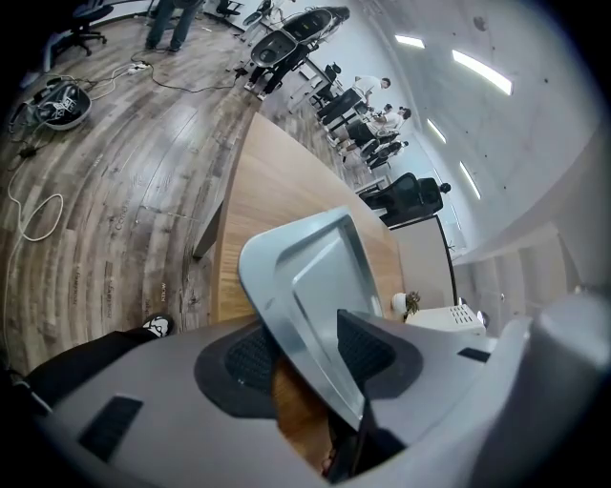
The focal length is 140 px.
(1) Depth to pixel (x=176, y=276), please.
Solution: roughly 54.0 centimetres
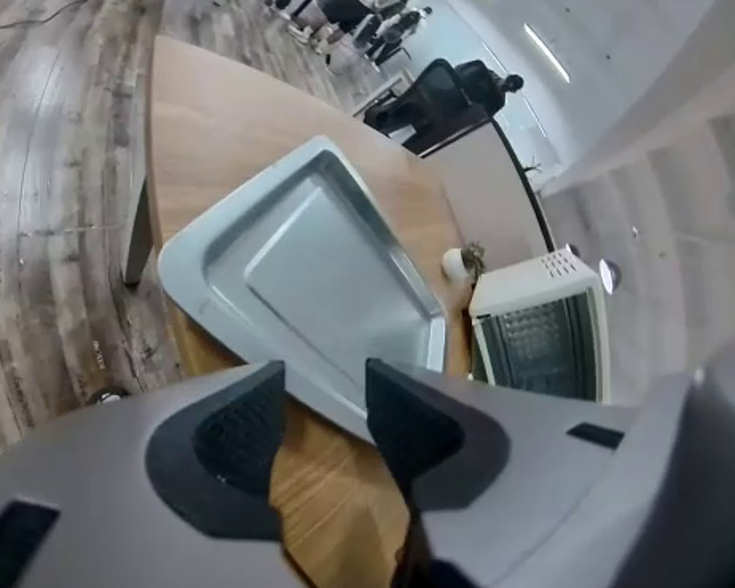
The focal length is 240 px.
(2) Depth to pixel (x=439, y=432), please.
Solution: roughly 7.7 centimetres
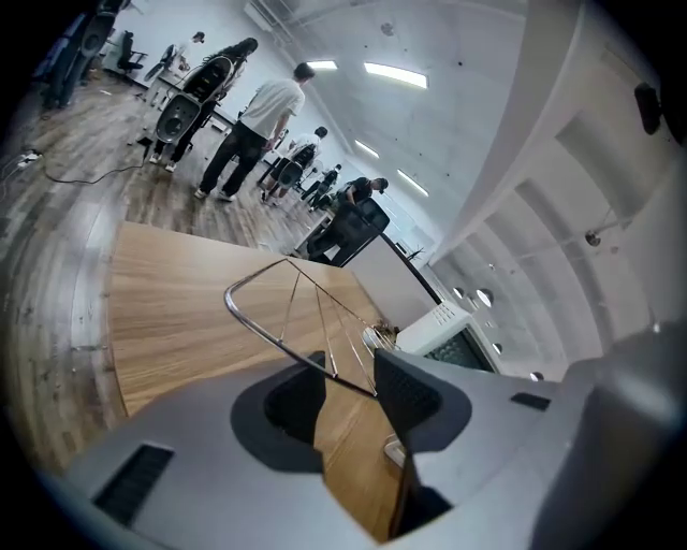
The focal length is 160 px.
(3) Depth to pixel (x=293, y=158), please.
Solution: roughly 227.5 centimetres
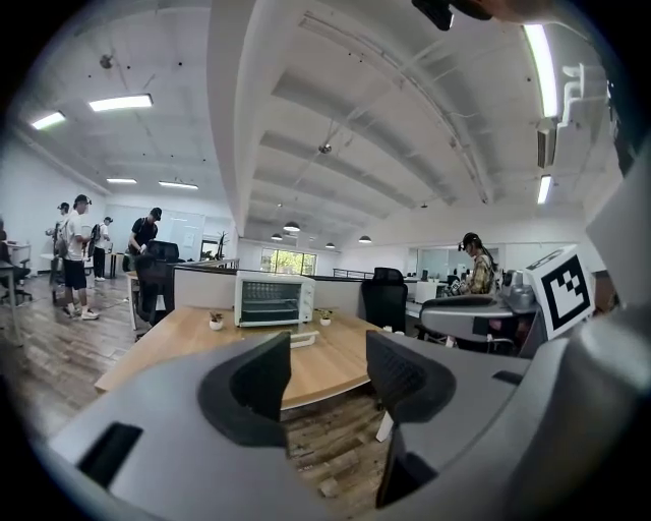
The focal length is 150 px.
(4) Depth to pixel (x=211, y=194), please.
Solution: roughly 417.4 centimetres
